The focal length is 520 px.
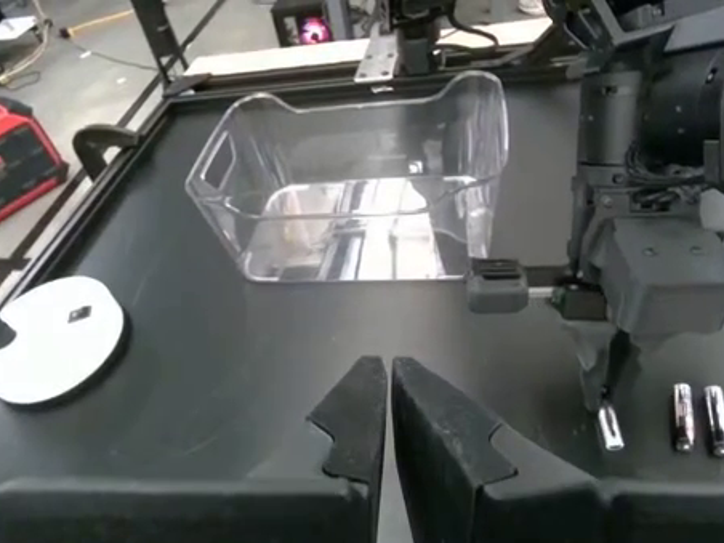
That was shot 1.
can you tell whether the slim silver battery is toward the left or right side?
Right
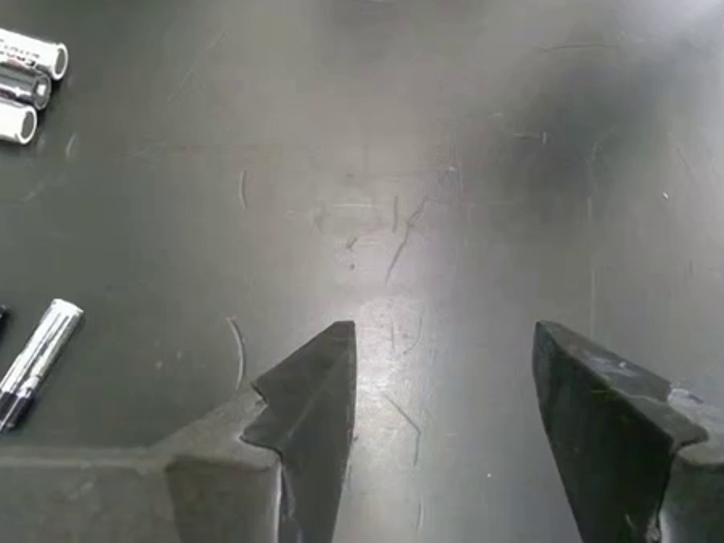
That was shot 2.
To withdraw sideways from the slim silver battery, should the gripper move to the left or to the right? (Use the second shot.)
Right
